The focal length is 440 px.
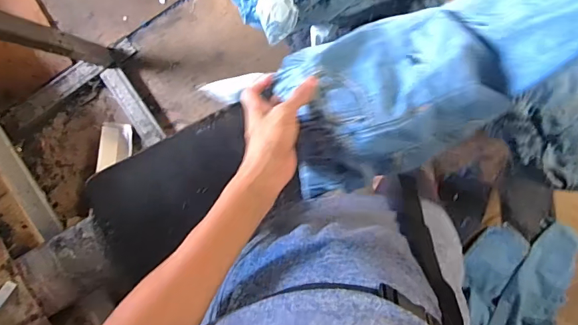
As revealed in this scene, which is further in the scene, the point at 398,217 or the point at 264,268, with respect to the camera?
the point at 398,217

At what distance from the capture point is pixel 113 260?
0.624m

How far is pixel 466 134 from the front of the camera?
55.2 centimetres

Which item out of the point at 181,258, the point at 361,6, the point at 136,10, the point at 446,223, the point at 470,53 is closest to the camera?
the point at 181,258

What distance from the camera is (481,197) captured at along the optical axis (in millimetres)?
1521

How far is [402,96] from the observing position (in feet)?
1.635

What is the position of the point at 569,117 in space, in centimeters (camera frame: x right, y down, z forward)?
(58.1, -9.6, 90.5)

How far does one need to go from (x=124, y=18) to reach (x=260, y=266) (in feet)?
3.987

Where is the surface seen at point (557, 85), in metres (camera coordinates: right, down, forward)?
(0.548, -0.160, 0.889)

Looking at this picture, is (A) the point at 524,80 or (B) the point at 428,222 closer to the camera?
(A) the point at 524,80

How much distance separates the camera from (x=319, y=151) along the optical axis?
53.4cm

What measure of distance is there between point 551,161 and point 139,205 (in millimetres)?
836

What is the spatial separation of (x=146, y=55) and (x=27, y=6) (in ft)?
1.364

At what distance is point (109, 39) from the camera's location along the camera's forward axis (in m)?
1.426

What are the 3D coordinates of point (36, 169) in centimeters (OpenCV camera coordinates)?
(-84.1, 1.9, 144.2)

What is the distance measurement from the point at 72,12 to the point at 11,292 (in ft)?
3.635

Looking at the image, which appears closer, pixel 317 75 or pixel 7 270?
pixel 317 75

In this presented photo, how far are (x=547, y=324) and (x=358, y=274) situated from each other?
140.6 cm

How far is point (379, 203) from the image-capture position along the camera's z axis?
0.791 metres

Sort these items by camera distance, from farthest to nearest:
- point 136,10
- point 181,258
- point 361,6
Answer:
point 136,10, point 361,6, point 181,258

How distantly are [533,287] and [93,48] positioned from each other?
1612 mm

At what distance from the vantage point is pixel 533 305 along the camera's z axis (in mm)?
1498

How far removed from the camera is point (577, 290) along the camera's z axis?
162.9cm
